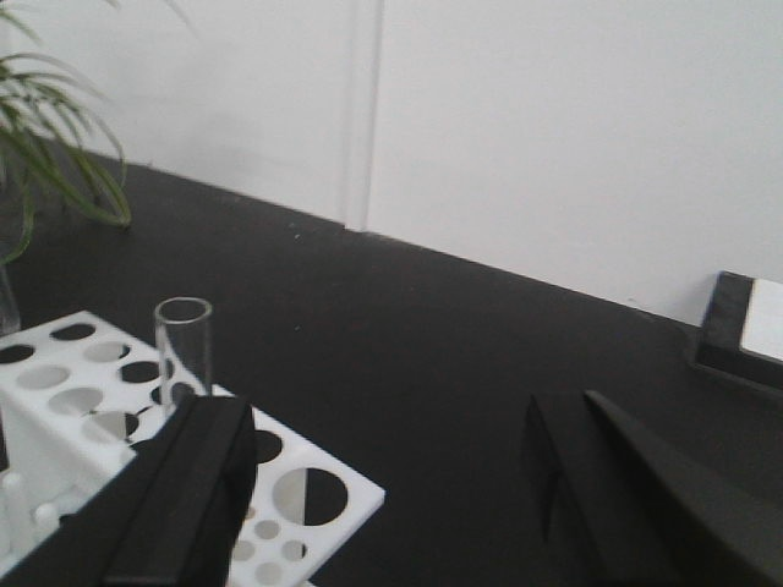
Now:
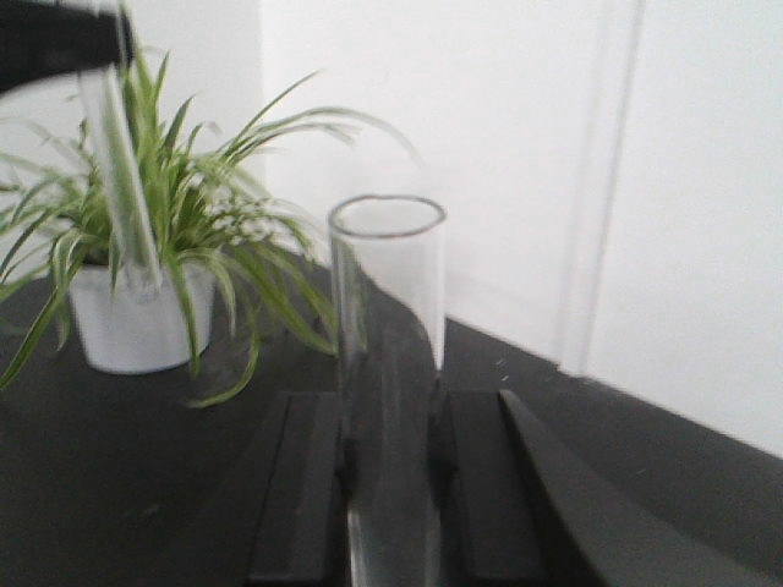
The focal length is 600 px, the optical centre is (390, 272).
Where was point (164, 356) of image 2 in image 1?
out of view
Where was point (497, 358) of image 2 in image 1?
[288, 223]
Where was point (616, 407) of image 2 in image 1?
[391, 251]
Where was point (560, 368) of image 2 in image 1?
[346, 227]
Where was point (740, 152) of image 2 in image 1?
[480, 19]
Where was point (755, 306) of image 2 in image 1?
[493, 153]
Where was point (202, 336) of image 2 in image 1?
out of view
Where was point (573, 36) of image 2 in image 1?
out of view
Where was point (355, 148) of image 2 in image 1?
[123, 19]
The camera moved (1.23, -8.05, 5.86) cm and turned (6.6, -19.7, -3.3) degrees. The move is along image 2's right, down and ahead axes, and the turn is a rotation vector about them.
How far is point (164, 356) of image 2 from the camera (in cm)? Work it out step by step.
Match in image 1: out of view, so can't triangulate
Depth: about 69.9 cm
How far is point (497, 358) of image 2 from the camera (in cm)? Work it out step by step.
Match in image 1: (288, 223)
Lens distortion: small
Corrected for the turn = (288, 223) rotated by (-6.6, 19.7, 3.3) degrees = (497, 293)
Shift in y = 293 - 358 = -65 px
Pixels from centre = 293 - 272 = 21 px
Depth = (focal length * move down - pixels from centre * move ahead) / shift = (600 * (-8.05) - 21 * 5.86) / (-65) = (-4830 - 123.06) / (-65) = -4953.06 / (-65) = 76.2 cm
